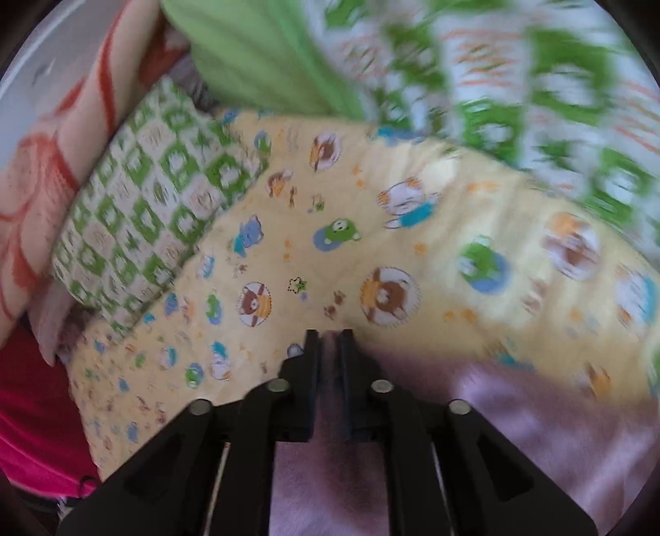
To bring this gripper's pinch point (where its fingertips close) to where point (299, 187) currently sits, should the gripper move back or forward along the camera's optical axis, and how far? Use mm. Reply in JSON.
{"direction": "forward", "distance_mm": 35}

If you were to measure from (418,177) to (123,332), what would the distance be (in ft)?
1.40

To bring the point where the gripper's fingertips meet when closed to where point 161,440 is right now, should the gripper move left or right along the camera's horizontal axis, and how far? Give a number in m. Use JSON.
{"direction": "left", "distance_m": 0.046}

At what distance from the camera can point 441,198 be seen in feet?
0.36

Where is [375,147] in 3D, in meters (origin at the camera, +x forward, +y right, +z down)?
(0.136, 0.029, -0.075)

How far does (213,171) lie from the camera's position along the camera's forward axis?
233 mm

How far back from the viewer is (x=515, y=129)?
8.6 cm

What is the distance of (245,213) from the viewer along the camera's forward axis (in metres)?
0.19

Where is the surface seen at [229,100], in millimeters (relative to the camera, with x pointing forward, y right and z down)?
(261, -129, -229)

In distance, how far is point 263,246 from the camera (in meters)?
0.17

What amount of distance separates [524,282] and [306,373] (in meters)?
0.09

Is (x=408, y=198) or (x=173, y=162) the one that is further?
(x=173, y=162)

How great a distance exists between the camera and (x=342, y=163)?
148 millimetres

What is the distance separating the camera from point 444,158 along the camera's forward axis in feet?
0.36

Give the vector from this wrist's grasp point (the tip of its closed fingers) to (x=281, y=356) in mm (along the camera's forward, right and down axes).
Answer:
(9, -27, 11)

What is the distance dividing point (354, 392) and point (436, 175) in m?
0.10

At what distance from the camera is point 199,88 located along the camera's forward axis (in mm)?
255

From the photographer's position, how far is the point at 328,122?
6.36 inches

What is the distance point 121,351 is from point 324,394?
14.59 inches

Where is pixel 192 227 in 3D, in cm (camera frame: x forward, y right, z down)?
(24.6, -14.6, -5.0)

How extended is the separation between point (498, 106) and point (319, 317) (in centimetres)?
14.9

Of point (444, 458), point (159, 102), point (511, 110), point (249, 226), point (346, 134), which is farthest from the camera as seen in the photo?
point (159, 102)

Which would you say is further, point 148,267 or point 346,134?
point 148,267

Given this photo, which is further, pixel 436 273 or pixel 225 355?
pixel 225 355

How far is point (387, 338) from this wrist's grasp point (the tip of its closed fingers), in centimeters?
3.5

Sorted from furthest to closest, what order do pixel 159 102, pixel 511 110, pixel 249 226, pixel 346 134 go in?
pixel 159 102 → pixel 249 226 → pixel 346 134 → pixel 511 110
